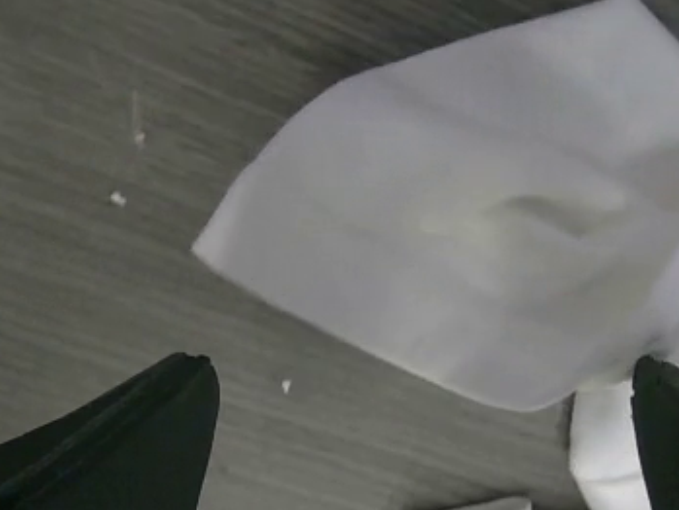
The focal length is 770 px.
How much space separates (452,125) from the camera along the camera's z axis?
0.503 ft

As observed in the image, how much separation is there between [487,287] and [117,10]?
0.301ft

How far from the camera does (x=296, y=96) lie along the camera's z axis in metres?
0.155

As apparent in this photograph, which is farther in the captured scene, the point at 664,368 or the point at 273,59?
the point at 273,59

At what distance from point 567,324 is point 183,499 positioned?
0.084 meters

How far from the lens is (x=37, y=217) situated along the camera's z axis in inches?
6.67

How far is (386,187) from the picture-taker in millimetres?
160

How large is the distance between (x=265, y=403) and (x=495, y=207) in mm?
71

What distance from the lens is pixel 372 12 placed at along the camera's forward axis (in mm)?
148

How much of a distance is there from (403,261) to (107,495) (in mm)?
82

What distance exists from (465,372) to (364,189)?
46 mm

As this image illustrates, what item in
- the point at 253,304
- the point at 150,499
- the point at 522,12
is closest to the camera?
the point at 150,499

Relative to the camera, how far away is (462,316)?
166mm

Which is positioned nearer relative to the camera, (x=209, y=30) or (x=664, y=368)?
(x=664, y=368)

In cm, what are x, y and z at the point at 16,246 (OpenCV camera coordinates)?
(-6.8, -0.2, 17.2)

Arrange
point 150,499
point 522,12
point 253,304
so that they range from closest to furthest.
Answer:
point 150,499 → point 522,12 → point 253,304

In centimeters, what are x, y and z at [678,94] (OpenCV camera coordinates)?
(6.7, -3.2, 14.6)

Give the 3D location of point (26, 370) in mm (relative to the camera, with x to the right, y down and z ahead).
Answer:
(-71, 27, 184)

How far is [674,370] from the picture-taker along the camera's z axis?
12.7cm

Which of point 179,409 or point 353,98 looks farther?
point 353,98

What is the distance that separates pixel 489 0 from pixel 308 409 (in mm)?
99

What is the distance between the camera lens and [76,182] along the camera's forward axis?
0.544ft

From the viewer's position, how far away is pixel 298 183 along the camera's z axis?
0.529 feet
